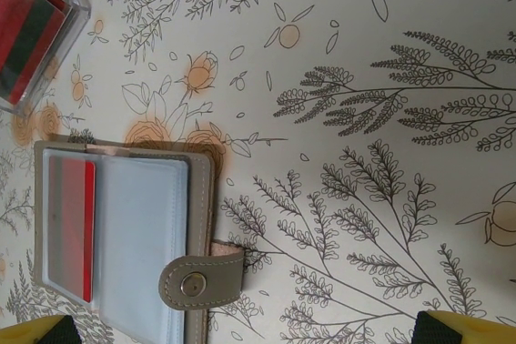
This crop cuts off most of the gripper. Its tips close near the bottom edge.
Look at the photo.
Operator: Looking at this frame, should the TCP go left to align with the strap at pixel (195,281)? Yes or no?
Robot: Yes
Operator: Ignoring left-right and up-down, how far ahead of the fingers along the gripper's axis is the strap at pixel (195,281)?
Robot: 41 millimetres
